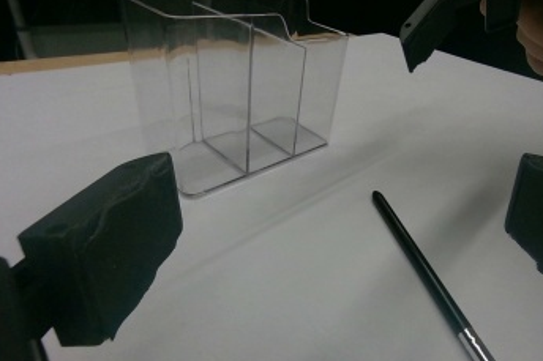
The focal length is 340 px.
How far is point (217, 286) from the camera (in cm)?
15.6
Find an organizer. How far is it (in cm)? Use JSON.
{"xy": [237, 65], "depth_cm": 18.0}
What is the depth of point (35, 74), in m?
0.316
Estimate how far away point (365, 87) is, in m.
0.417
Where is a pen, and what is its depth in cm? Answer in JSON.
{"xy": [452, 311], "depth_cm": 15.7}
